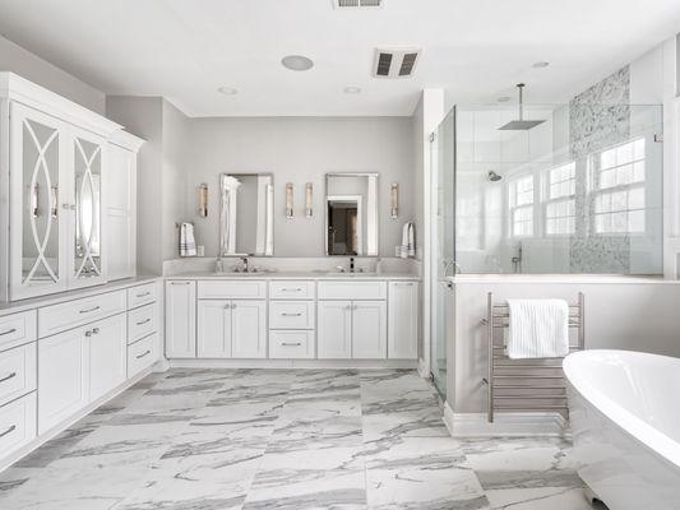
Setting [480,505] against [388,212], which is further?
[388,212]

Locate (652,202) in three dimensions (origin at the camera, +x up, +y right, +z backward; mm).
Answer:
(360, 2128, -2805)

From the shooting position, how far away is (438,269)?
3.42 meters

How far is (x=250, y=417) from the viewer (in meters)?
2.96

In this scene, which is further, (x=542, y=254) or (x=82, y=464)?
(x=542, y=254)

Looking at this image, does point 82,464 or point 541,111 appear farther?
point 541,111

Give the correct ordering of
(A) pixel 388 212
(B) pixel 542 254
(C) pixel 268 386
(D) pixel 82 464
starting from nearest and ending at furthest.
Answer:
(D) pixel 82 464 < (B) pixel 542 254 < (C) pixel 268 386 < (A) pixel 388 212

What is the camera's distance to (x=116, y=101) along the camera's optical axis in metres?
4.04

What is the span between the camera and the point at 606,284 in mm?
2688

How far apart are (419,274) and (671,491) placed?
280cm

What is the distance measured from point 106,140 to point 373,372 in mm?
3026

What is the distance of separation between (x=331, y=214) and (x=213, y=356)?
185 centimetres

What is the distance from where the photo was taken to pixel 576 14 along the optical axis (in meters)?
2.52

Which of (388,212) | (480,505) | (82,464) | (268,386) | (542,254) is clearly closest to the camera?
(480,505)

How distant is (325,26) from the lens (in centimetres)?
269

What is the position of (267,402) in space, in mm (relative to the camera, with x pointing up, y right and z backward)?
(-1128, -553, -3244)

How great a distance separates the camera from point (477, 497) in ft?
6.56

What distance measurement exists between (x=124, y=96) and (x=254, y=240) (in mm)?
1825

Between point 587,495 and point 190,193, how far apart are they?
4.26 metres

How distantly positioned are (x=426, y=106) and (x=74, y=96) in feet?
9.90

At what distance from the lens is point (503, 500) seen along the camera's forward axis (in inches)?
78.0

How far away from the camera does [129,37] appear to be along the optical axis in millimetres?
2915

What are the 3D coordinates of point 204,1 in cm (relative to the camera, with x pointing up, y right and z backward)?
(147, -78, -247)
